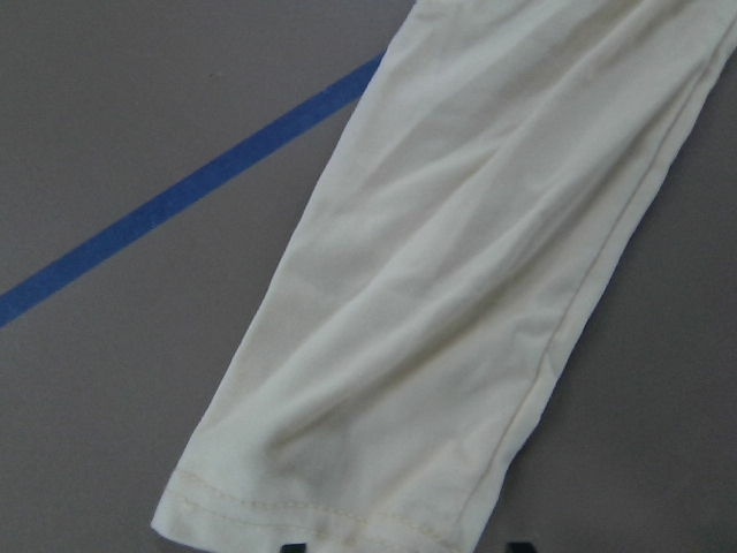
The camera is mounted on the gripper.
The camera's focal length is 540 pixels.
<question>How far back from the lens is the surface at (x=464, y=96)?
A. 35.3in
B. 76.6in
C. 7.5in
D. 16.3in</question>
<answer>C</answer>
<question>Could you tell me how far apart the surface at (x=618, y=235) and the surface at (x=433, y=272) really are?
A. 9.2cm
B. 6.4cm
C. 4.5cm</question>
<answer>B</answer>
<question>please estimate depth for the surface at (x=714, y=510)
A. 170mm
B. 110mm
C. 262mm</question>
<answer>A</answer>
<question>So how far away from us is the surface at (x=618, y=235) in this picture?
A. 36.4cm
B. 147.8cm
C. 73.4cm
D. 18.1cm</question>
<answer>D</answer>
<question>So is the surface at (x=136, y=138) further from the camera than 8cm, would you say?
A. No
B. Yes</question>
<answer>B</answer>
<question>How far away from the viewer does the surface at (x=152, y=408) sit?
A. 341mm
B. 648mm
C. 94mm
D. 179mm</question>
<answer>D</answer>
